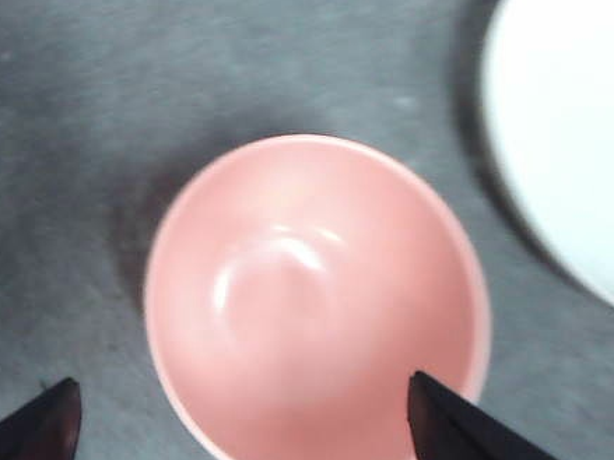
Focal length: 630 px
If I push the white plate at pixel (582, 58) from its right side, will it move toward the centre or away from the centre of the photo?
Toward the centre.
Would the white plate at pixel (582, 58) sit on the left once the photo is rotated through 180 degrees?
Yes.
